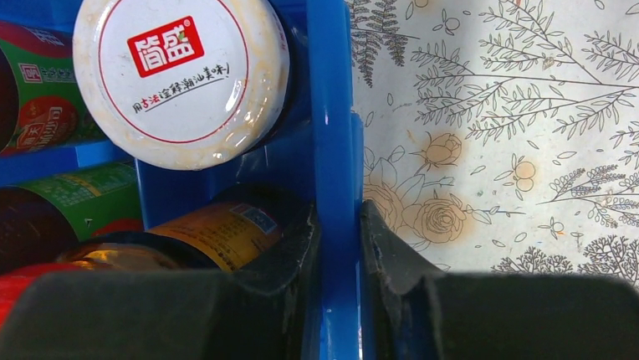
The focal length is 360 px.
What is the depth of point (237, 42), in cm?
9.7
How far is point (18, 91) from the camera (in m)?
0.12
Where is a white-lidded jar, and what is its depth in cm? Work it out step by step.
Pixel: (181, 46)
Edge pixels: (74, 64), (288, 64)
Span in pixels = 288 - 74 = 214 px
Actual span ≈ 6.1 cm
Distance = focal length * actual span / span in pixels = 360 * 6.1 / 214 = 10.3 cm
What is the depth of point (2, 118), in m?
0.12
